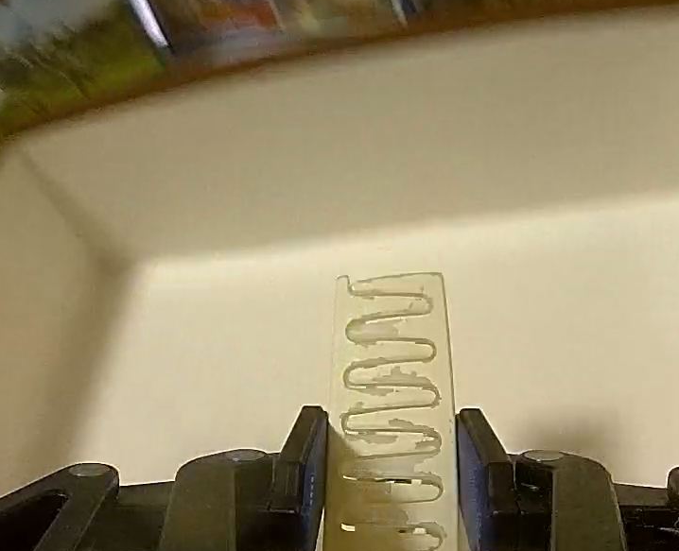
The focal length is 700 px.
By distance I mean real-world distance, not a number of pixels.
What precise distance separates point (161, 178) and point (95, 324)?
3.93 inches

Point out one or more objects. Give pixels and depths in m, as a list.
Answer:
- translucent plastic strip (392, 416): 0.138 m
- box floor (486, 264): 0.336 m

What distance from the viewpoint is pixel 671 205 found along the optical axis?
32.2 cm

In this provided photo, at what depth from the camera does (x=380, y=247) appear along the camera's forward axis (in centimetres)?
36.4

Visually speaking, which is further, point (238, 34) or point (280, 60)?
point (238, 34)

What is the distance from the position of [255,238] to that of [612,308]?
187 millimetres

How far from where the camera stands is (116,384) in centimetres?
36.0

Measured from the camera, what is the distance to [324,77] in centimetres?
29.5

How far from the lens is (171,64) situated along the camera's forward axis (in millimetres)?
565

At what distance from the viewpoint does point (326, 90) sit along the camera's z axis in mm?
300

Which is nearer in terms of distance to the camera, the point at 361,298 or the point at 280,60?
the point at 361,298

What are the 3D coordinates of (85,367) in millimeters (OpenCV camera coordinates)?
(-140, 51, 371)

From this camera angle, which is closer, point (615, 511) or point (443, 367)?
point (615, 511)

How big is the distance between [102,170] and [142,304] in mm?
82

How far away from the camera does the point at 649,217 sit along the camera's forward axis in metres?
0.322

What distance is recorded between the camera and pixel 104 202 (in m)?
0.370

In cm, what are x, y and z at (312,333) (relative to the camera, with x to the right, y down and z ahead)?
(-1.3, 2.8, 34.2)

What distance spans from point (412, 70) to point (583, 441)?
0.551 ft
